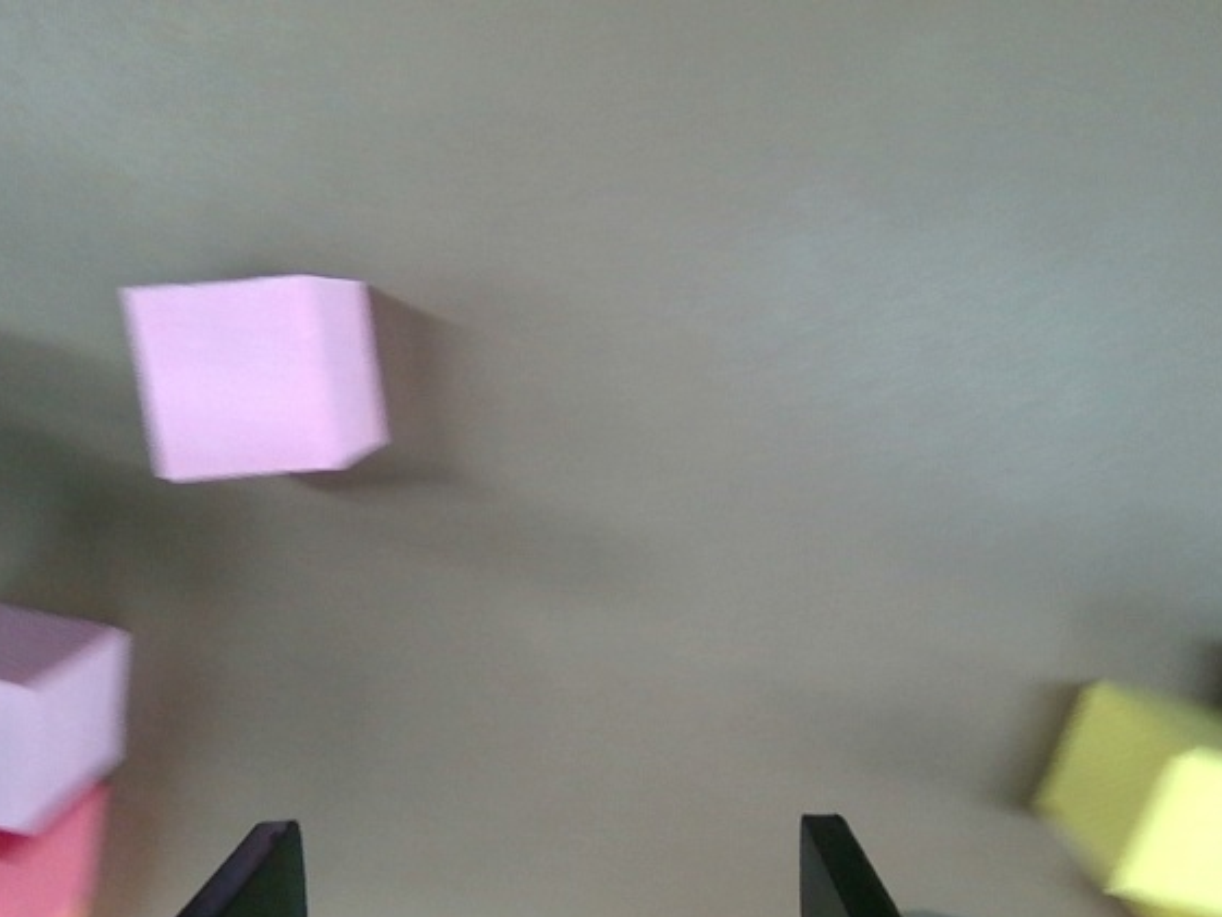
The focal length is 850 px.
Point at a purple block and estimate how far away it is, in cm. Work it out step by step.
Pixel: (258, 369)
Edge pixels: (140, 386), (375, 367)
Apparent size = √((375 − 140)² + (386 − 367)²) = 236 px
True size ≈ 8.2 cm
Depth = focal length × true size / apparent size = 850 × 8.2 / 236 = 29.5 cm
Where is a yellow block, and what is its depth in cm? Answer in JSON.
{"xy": [1172, 796], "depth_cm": 30.4}
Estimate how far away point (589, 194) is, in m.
0.311
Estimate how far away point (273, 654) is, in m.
0.359
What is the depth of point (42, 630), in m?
0.340
